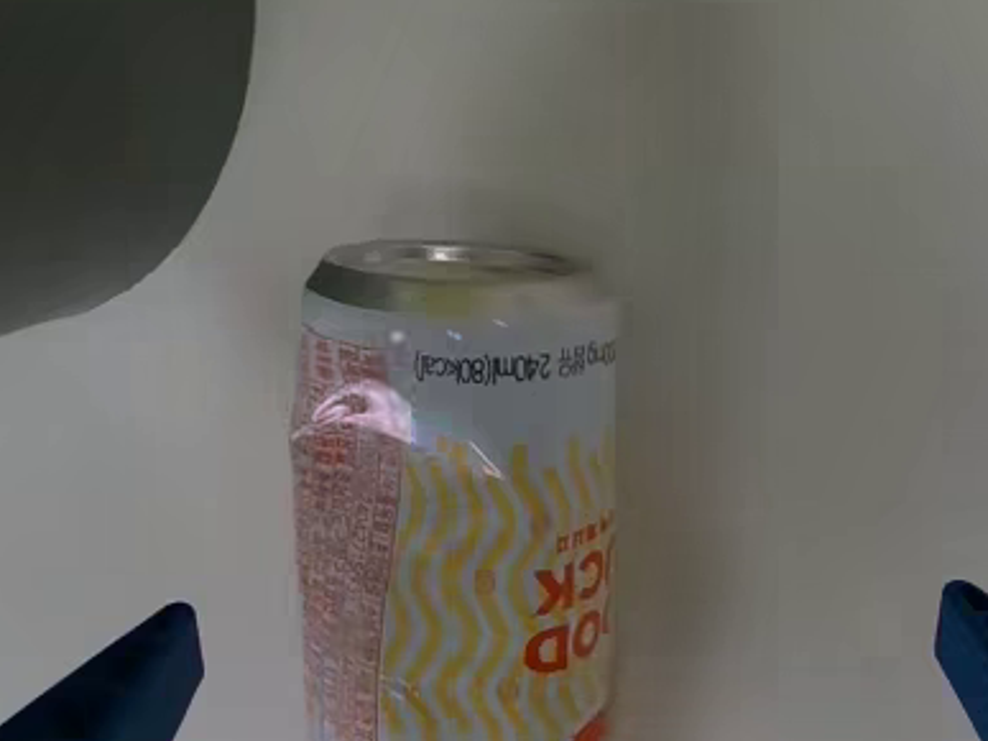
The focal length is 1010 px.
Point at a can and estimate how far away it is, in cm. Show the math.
Position in the image: (463, 650)
Edge pixels: (304, 639), (611, 643)
Size in pixels = √((611 − 304)² + (643 − 639)²) = 307 px
Physical size ≈ 5.2 cm
Depth = focal length × physical size / size in pixels = 1010 × 5.2 / 307 = 17.1 cm
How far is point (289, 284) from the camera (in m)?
0.22
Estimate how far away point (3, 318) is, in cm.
20.5
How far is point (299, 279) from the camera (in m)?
0.21
